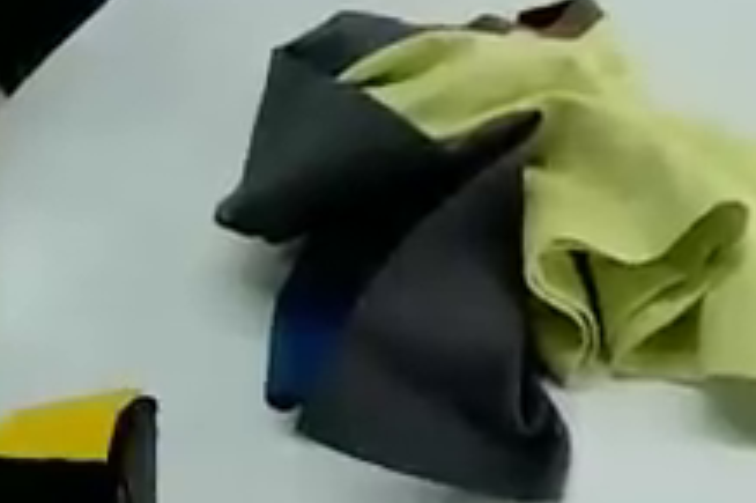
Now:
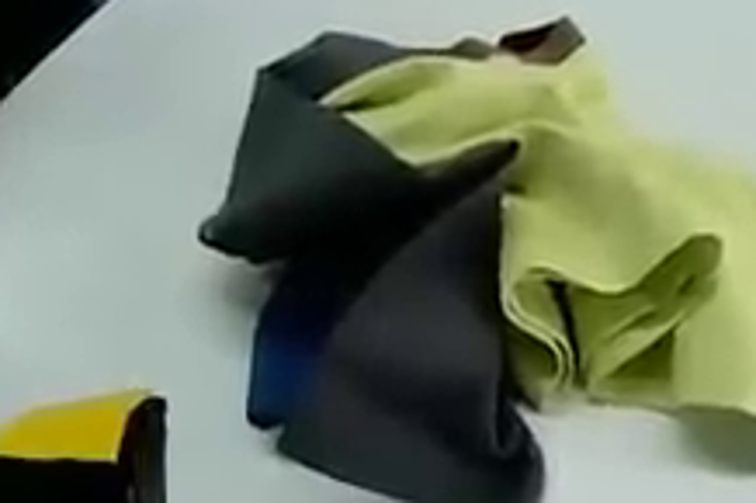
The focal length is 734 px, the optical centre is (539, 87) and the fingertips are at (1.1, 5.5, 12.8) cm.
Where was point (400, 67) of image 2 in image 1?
[417, 42]
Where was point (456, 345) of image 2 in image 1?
[479, 319]
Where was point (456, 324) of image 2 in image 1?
[479, 298]
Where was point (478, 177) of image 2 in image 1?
[498, 149]
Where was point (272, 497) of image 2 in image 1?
[291, 479]
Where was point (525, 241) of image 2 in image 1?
[548, 212]
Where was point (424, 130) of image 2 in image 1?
[444, 103]
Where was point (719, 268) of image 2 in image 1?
[745, 237]
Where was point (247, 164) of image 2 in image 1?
[264, 143]
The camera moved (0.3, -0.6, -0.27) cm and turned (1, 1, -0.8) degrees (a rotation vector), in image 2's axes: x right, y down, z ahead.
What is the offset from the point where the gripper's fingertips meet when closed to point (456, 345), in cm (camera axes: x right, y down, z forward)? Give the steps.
Match in image 1: (479, 319)
Lens distortion: too large to triangulate
Depth ≈ 22.7 cm
Right of the camera ≈ -2.7 cm
Down from the camera ≈ 8.4 cm
Offset = (right, down, depth) − fingertips = (-2.7, 8.4, 22.7) − (1.1, 5.5, 12.8) = (-3.8, 2.9, 9.9) cm
Is that point where the fingertips would close? no
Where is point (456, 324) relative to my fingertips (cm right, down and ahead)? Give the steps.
Match in image 1: (479, 298)
Lens distortion: too large to triangulate
Depth ≈ 22.9 cm
Right of the camera ≈ -2.7 cm
Down from the camera ≈ 7.7 cm
Offset = (right, down, depth) − fingertips = (-2.7, 7.7, 22.9) − (1.1, 5.5, 12.8) = (-3.8, 2.2, 10.1) cm
Is that point where the fingertips would close? no
